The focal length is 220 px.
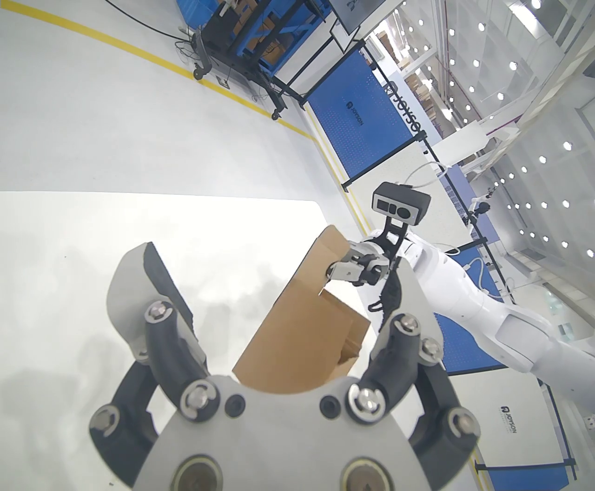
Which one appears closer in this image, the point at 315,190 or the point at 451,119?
the point at 315,190

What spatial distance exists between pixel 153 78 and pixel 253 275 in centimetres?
165.6

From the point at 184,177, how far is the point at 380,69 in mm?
3081

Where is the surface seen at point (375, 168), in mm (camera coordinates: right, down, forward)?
(1239, -1109, 3001)

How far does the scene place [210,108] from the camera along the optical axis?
1687 millimetres

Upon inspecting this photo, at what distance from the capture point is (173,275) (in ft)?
1.124

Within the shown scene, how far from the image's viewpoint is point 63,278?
9.37 inches

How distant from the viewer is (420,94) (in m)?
4.353

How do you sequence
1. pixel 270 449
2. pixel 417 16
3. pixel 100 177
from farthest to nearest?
pixel 417 16, pixel 100 177, pixel 270 449

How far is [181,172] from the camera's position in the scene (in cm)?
122.9

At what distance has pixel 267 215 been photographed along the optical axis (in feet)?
1.926

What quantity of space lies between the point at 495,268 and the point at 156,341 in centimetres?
348.0

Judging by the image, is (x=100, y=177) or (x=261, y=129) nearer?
(x=100, y=177)

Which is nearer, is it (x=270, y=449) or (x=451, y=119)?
(x=270, y=449)

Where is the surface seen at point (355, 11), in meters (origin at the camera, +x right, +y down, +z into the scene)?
(0.649, -2.163, 1.862)

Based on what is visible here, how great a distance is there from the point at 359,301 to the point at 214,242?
1.921 ft

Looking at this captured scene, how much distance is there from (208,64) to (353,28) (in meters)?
1.489

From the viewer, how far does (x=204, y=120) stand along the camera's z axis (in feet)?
5.174

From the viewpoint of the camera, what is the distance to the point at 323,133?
11.097ft

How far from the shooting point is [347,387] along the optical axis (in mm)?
62

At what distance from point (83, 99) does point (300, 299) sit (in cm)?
143.7

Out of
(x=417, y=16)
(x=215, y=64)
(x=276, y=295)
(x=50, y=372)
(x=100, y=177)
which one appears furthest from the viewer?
(x=417, y=16)

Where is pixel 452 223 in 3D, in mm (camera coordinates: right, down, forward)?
(2006, -305, 2576)
